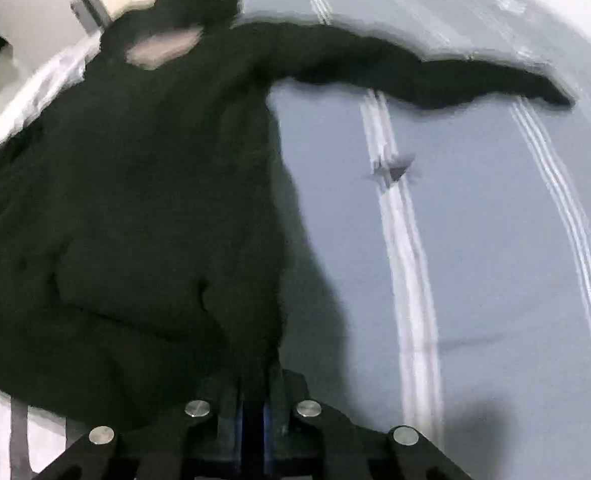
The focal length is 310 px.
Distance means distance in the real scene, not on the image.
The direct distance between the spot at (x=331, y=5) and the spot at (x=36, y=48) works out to two hundred seventy-three centimetres.
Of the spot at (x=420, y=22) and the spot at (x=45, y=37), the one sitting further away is the spot at (x=45, y=37).
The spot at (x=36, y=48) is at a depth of one hundred fifty-seven centimetres.
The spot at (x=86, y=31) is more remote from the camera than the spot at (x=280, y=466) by one hundred twenty-nine centimetres.
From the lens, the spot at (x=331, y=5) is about fifty-seven centimetres away.
